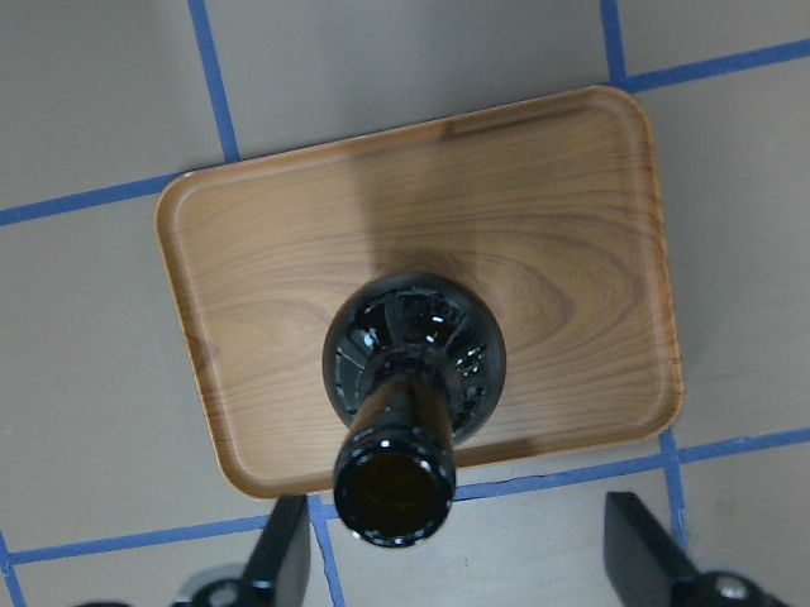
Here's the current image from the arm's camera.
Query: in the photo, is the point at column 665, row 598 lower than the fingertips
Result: Yes.
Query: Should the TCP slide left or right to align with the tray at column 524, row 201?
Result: That's right.
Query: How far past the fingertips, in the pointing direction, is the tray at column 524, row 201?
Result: 21.4 cm from the fingertips.
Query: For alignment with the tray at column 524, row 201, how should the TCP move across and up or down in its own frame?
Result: Go 5.9 cm to the right and 10.0 cm up.
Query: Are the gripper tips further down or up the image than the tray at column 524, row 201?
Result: In the image, the gripper tips appear further down.
